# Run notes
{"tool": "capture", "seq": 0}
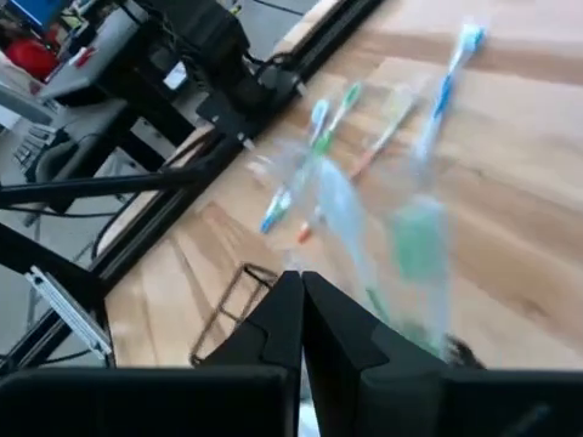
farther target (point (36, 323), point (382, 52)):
point (36, 323)
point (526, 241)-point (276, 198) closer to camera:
point (526, 241)
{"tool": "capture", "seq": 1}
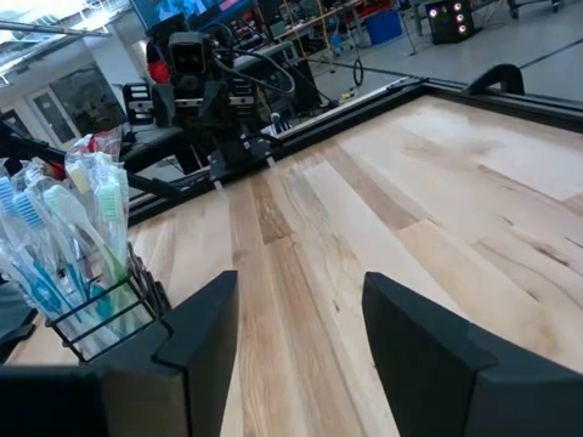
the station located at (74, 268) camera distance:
11.6 in
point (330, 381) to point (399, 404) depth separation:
7.7 in
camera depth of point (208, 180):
29.0 in
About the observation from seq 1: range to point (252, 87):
22.1 in
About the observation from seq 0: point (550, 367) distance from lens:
9.1 in
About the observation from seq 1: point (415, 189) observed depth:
18.3 in
